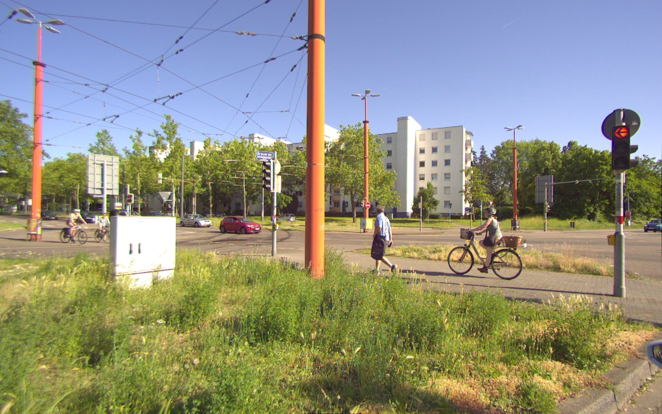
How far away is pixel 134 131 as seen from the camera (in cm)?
5039

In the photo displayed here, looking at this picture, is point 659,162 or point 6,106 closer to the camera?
point 6,106

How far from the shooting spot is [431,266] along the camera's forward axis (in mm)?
9783

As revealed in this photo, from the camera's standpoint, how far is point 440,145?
234 ft

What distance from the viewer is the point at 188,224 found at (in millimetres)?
36828

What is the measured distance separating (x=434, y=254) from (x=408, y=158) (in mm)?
60970

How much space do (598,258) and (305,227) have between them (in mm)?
10436

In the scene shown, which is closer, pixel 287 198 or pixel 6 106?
pixel 6 106

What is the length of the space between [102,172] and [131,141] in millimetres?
23231

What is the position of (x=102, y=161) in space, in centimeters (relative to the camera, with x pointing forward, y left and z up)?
(2938, 1998, 394)

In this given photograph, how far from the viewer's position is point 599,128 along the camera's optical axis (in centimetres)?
692

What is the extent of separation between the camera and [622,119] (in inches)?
261

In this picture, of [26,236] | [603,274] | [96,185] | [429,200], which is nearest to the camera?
[603,274]

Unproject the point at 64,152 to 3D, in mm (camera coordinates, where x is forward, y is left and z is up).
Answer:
(62773, 49630, 10185)

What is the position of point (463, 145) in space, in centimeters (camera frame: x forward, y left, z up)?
(7188, -2746, 1304)

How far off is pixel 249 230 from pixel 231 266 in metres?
22.7

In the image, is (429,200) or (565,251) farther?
(429,200)

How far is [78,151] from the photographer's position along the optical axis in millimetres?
61906

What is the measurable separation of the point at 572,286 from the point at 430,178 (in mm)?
67355

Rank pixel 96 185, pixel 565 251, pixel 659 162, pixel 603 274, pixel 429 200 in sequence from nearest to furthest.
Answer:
pixel 603 274 → pixel 565 251 → pixel 96 185 → pixel 429 200 → pixel 659 162

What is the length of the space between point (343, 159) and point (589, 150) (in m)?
41.7

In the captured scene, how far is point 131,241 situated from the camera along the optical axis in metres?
6.69

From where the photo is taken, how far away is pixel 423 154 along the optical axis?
72850 millimetres
